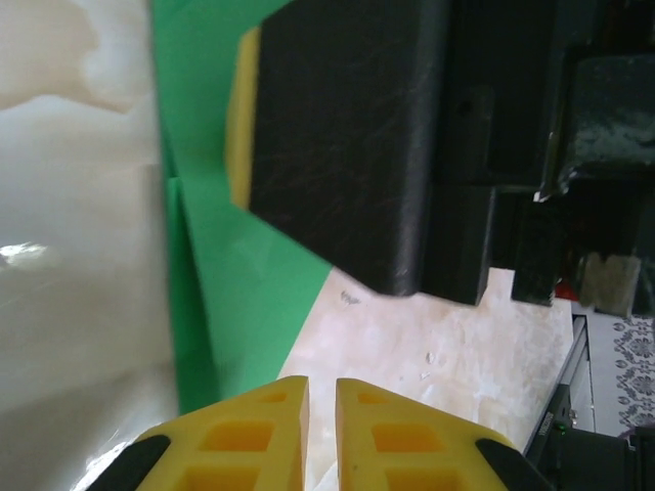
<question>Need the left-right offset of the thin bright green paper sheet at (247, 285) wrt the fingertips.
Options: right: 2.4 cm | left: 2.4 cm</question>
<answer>left: 2.4 cm</answer>
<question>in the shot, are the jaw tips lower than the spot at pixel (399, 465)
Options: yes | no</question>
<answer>no</answer>
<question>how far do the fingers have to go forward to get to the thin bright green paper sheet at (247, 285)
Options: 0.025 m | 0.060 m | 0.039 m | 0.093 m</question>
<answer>0.039 m</answer>
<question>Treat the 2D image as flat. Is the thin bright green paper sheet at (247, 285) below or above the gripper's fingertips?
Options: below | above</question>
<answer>above</answer>
